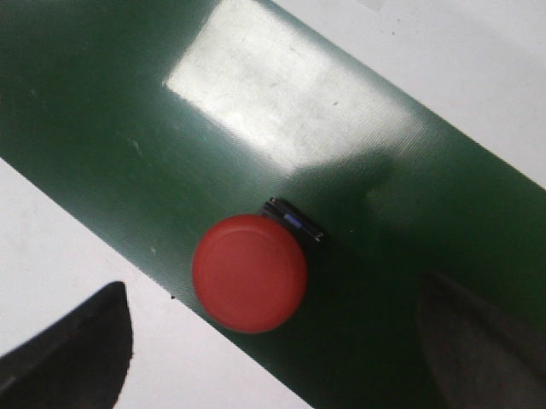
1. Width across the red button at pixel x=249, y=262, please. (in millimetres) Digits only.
36
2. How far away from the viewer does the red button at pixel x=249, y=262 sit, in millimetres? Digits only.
128
